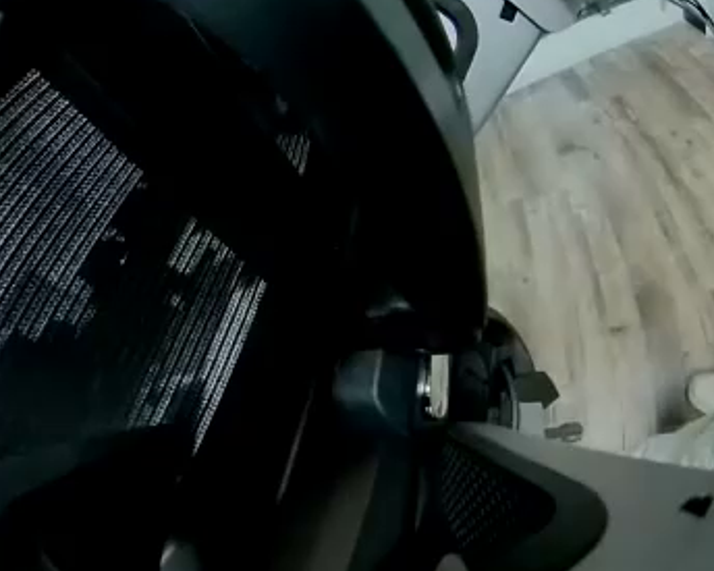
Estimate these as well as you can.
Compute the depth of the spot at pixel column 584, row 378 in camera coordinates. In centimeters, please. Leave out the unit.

83.9

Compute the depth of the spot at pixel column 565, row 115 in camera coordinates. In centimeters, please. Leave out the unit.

129.7

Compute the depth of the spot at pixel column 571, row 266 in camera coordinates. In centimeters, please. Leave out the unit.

102.0

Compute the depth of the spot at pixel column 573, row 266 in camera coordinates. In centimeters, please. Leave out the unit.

101.7

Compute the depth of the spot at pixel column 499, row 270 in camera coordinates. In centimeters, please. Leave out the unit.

121.6

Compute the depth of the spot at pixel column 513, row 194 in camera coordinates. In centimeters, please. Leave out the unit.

132.6

